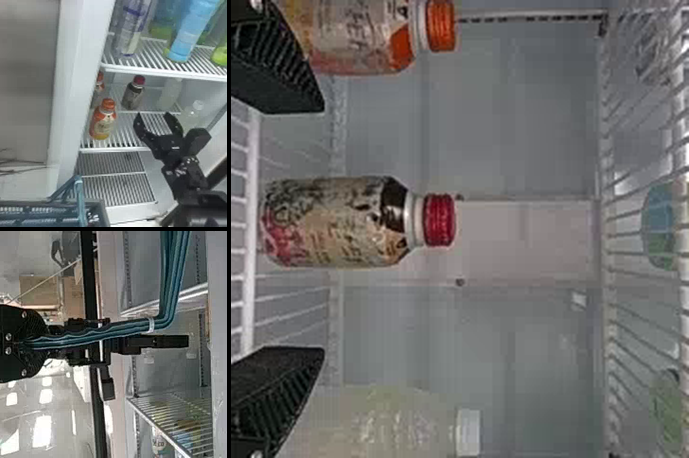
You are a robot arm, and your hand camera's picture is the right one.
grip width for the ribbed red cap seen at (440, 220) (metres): 0.021
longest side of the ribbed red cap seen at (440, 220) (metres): 0.034
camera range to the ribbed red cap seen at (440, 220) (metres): 0.283
